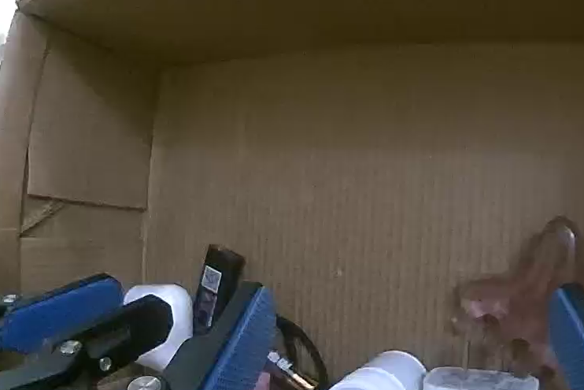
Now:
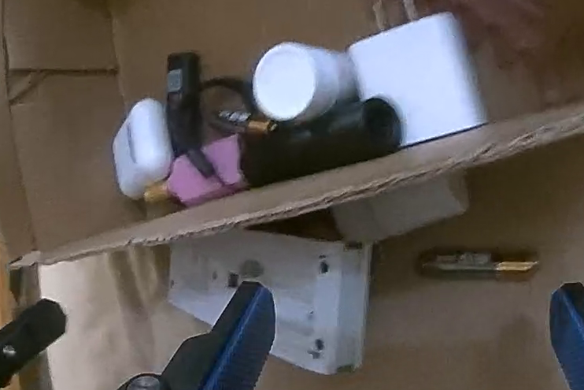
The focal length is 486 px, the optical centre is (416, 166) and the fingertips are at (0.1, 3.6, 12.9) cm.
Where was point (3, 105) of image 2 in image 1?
[12, 236]
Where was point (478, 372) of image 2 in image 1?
out of view
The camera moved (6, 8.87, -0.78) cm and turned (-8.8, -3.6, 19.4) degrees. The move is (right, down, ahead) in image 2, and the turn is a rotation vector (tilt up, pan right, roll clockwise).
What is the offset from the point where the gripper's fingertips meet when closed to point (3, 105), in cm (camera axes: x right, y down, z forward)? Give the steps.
Match in image 1: (12, 236)
Lens distortion: too large to triangulate
Estimated depth ≈ 17.5 cm
Right of the camera ≈ -20.6 cm
Down from the camera ≈ -3.0 cm
From the fingertips = (right, down, depth) − fingertips = (-20.6, -3.0, 17.5) − (0.1, 3.6, 12.9) = (-20.7, -6.6, 4.6) cm
If I closed now, would that point be between the fingertips? no
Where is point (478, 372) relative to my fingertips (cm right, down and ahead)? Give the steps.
Match in image 1: out of view, so can't triangulate
Estimated depth ≈ 15.8 cm
Right of the camera ≈ 2.2 cm
Down from the camera ≈ 7.2 cm
From the fingertips = (right, down, depth) − fingertips = (2.2, 7.2, 15.8) − (0.1, 3.6, 12.9) = (2.1, 3.6, 2.9) cm
If I closed now, would that point be between the fingertips? no
